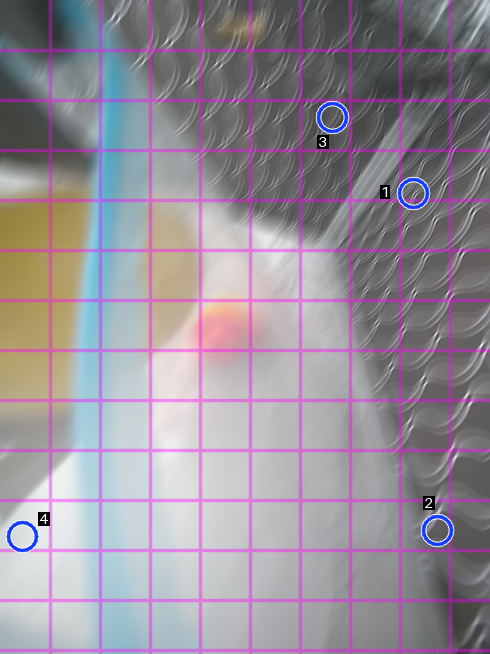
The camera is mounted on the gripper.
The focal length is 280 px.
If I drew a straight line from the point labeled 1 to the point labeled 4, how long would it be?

~61.8 centimeters

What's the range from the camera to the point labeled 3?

~47.5 centimeters

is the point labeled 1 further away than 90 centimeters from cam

No

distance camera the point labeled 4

~22.0 centimeters

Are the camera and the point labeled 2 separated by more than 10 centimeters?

Yes

